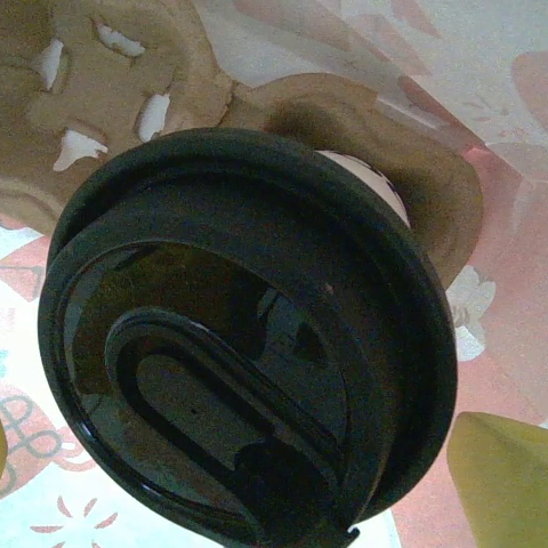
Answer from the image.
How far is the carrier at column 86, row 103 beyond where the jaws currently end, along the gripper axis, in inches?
5.8 in
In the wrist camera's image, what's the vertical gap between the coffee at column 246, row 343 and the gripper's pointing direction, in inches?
0.8 in up
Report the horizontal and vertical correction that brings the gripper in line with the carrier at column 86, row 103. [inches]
2.5 in to the left / 2.0 in up
